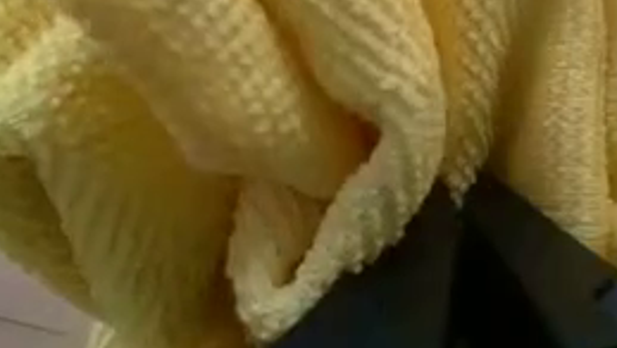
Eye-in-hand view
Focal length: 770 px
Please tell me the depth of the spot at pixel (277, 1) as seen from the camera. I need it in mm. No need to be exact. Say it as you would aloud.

eighty-six millimetres

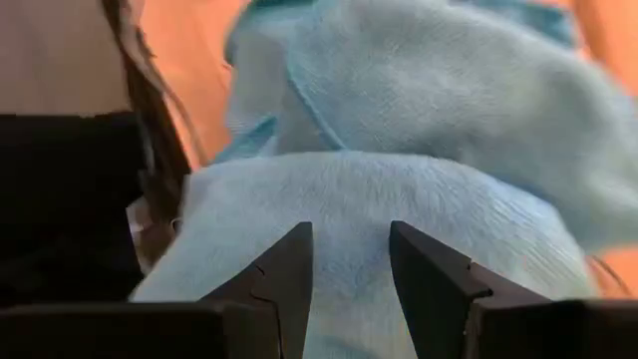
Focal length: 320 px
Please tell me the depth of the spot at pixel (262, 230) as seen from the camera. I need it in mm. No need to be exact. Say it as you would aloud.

one hundred nineteen millimetres

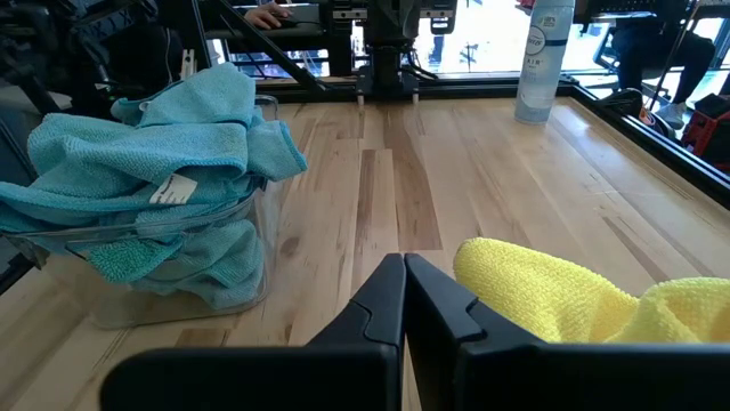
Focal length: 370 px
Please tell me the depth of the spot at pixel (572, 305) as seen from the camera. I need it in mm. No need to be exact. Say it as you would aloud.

one hundred forty-one millimetres

